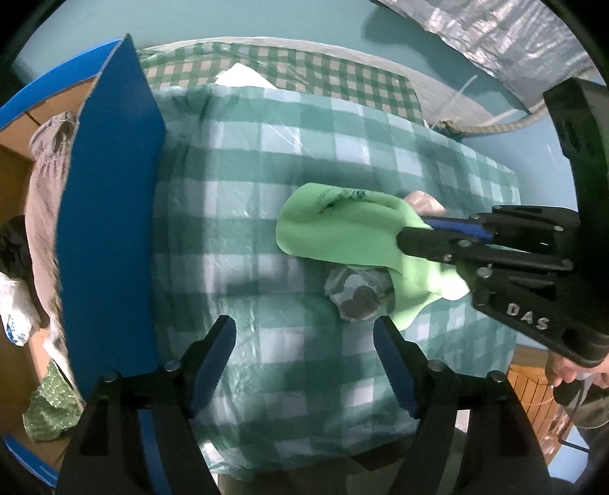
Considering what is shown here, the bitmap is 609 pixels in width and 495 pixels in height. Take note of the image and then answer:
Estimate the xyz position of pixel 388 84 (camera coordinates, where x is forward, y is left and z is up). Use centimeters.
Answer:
(61.6, -29.8, 60.2)

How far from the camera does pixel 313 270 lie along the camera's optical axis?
188 millimetres

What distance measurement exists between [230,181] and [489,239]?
0.19 metres

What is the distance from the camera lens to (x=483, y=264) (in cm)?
8.1

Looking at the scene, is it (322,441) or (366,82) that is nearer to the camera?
(322,441)

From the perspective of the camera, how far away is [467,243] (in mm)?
97

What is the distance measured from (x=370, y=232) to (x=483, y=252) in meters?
0.07

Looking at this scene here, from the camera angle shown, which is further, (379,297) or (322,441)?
(322,441)

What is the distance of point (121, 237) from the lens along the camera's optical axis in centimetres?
10.3

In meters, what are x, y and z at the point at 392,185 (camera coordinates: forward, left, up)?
(0.213, -0.089, 0.070)

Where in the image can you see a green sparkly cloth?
[50, 407]

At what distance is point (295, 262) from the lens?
0.18m

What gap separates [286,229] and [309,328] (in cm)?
8.2

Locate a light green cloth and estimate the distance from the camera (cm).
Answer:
[343,225], 15.4 cm

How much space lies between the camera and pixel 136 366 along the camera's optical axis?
10.4 cm

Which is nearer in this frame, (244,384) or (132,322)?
(132,322)

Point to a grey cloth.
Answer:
(46, 183)

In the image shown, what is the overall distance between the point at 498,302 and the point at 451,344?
0.710ft

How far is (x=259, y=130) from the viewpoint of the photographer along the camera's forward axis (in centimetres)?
18.0

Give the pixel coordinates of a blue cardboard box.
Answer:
(110,183)

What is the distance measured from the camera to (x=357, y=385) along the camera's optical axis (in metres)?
0.19
